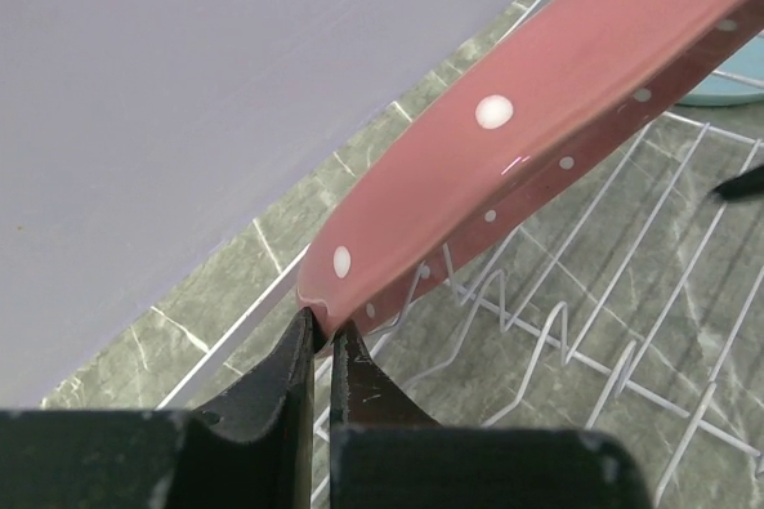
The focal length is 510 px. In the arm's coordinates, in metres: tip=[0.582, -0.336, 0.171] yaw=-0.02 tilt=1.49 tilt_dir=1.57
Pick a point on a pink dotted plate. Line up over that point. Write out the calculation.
Pink dotted plate: pixel (639, 30)
Spot straight below the gripper: (330, 328)
Error right in the picture ~ 0.069 m
Error up in the picture ~ 0.014 m
Picture right, in the arm's axes = (cos(yaw), sin(yaw)) = (cos(-0.02), sin(-0.02)) = (1.000, -0.020)
Picture up, in the arm's axes = (-sin(yaw), cos(yaw)) = (0.020, 1.000)
Move = error right * picture right + error up * picture up = 0.069 * (1.000, -0.020) + 0.014 * (0.020, 1.000) = (0.069, 0.013) m
New position = tip + move = (0.582, -0.336) + (0.069, 0.013) = (0.651, -0.323) m
Length of the move = sqrt(0.069**2 + 0.013**2) = 0.070 m
Lined up already (within 0.02 m)? 0.070 >= 0.02, so no
